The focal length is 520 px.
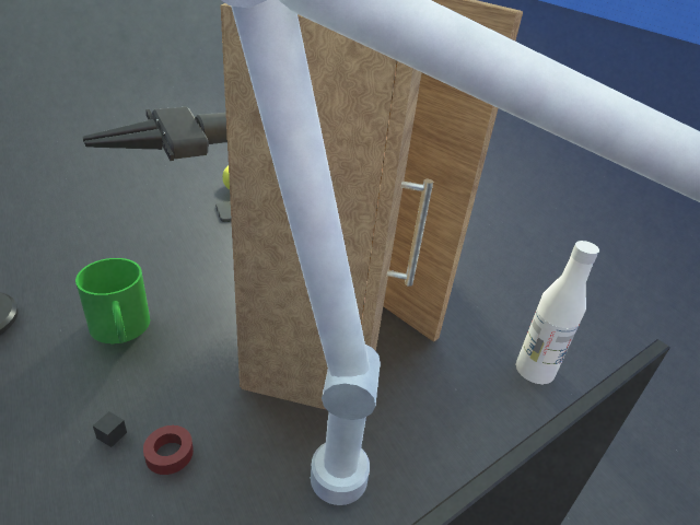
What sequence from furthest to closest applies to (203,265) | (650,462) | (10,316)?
(203,265), (10,316), (650,462)

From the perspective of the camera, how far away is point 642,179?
1.449 meters

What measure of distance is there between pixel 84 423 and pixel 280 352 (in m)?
0.264

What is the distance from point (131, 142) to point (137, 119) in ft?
2.720

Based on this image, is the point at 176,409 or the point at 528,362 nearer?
the point at 176,409

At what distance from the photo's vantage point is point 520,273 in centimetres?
102.6

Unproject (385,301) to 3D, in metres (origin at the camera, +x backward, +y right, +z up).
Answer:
(-0.895, 0.061, -0.066)

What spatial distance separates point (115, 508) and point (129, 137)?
476mm

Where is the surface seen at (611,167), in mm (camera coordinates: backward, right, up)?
(-1498, 749, 271)

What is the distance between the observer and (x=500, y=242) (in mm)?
1116

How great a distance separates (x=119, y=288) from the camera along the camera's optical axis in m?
0.829

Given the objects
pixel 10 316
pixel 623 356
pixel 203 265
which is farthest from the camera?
pixel 203 265

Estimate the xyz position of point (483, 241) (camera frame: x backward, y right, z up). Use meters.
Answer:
(-1.114, 0.285, 0.045)

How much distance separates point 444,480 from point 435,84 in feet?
1.629

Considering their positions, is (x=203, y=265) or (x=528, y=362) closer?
(x=528, y=362)

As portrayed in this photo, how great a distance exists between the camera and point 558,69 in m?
0.334

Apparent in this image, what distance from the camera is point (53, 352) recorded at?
75.9cm

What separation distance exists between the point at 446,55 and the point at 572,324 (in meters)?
0.515

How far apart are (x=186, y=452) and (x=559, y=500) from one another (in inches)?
17.40

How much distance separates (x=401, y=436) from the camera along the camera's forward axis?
0.695 meters

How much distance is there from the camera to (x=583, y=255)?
26.63 inches

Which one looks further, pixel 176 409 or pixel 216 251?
pixel 216 251

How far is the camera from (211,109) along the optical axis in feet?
5.210
